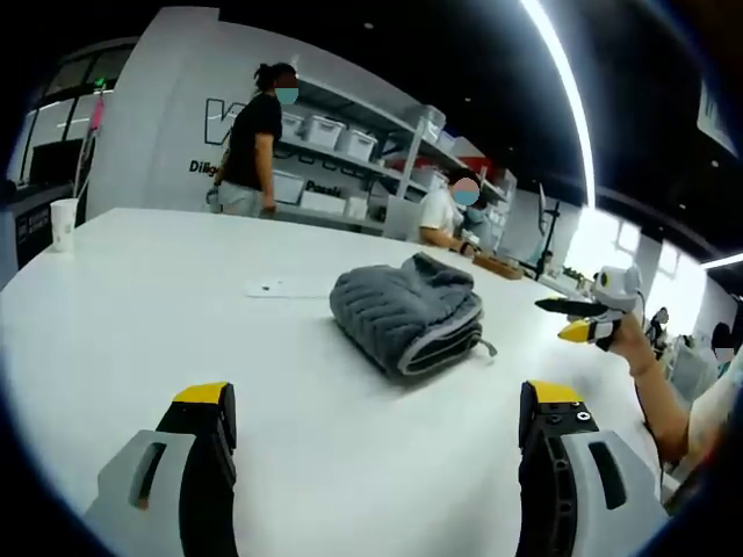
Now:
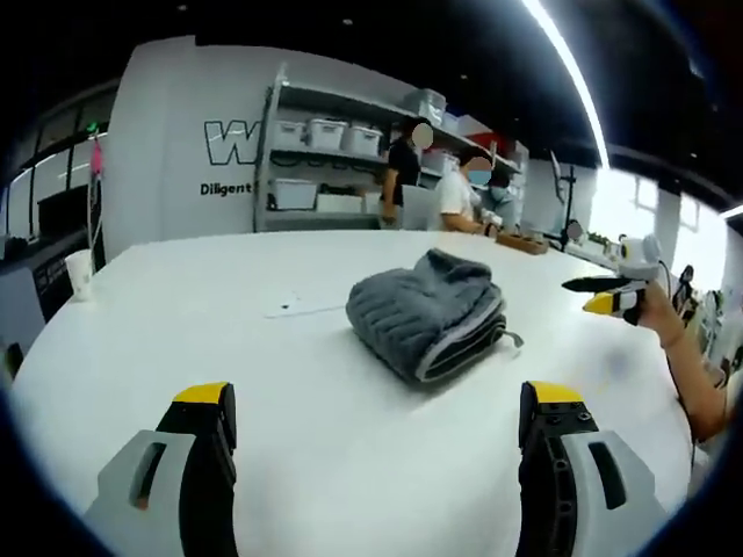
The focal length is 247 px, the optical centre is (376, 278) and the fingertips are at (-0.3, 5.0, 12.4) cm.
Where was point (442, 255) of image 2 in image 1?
[429, 260]
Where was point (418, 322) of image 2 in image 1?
[404, 315]
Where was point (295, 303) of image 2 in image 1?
[277, 286]
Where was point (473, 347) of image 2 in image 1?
[451, 349]
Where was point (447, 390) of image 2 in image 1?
[424, 387]
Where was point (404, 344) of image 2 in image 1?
[390, 334]
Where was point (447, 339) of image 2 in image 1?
[431, 335]
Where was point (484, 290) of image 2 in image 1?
[466, 298]
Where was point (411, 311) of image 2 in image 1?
[398, 304]
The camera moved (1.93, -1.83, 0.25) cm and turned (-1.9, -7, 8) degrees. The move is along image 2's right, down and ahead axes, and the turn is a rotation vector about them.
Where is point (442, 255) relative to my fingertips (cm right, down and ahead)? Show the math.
In image 1: (429, 260)
Lens distortion: too large to triangulate
Depth by eye ≈ 31.4 cm
Right of the camera ≈ 8.7 cm
Down from the camera ≈ -2.9 cm
From the fingertips = (right, down, depth) − fingertips = (8.7, -2.9, 31.4) − (-0.3, 5.0, 12.4) = (9.0, -7.9, 19.0) cm
Would the fingertips close on that exact spot? no
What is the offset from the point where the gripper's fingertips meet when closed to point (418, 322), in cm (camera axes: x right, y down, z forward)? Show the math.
In image 1: (404, 315)
Lens distortion: small
With the camera's turn undone = (404, 315) rotated by (1.9, 7, -8) degrees = (439, 301)
Parallax in x = 439 − 418 = 21 px
Pixels from centre = 439 − 376 = 63 px
Depth = (focal length × move right − pixels from centre × move ahead) ÷ parallax = (247 × 1.93 − 63 × 0.25) ÷ 21 = (476.71 − 15.75) ÷ 21 = 460.96 ÷ 21 = 22.0 cm
Right of the camera = (x − centre x) × depth ÷ focal length = (418 − 376) × 22.0 ÷ 247 = 3.7 cm
Down from the camera = (y − centre y) × depth ÷ focal length = (322 − 278) × 22.0 ÷ 247 = 3.9 cm
From the fingertips = (right, down, depth) − fingertips = (3.7, 3.9, 22.0) − (-0.3, 5.0, 12.4) = (4.0, -1.1, 9.6) cm
Would the fingertips close on that exact spot? no
